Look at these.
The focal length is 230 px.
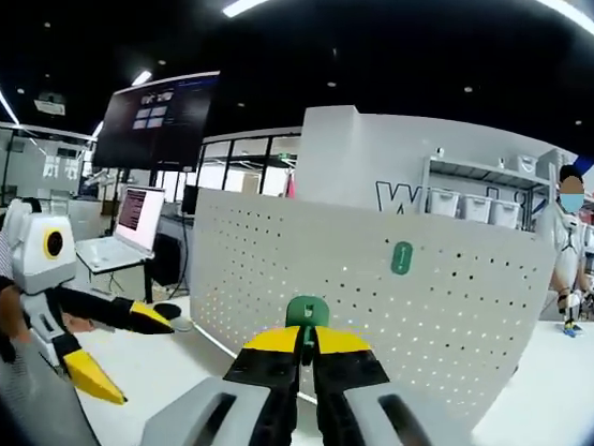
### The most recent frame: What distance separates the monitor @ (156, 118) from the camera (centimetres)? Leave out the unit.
62.1

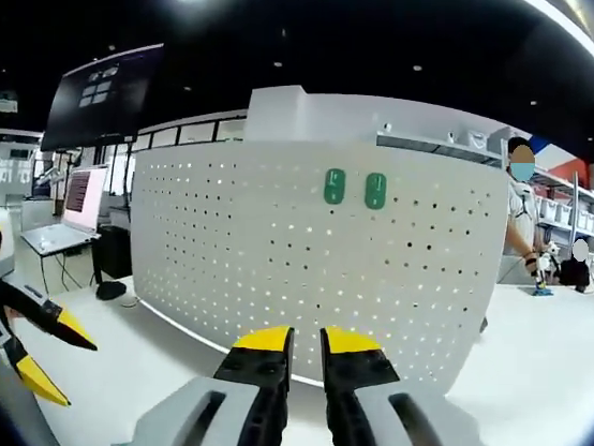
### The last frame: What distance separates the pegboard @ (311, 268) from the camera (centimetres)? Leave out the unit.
29.6

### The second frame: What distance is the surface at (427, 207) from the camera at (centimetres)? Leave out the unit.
24.3

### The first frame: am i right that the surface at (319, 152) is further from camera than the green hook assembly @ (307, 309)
yes

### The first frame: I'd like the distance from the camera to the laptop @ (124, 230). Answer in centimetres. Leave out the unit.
74.3

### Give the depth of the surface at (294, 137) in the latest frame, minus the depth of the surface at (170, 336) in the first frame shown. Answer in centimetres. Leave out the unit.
221.4

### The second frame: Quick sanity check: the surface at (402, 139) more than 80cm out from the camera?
yes

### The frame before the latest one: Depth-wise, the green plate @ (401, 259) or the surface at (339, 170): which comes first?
green plate @ (401, 259)

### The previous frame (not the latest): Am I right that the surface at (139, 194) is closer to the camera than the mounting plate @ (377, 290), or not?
no

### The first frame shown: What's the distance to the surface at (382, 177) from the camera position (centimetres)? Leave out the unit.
260.8

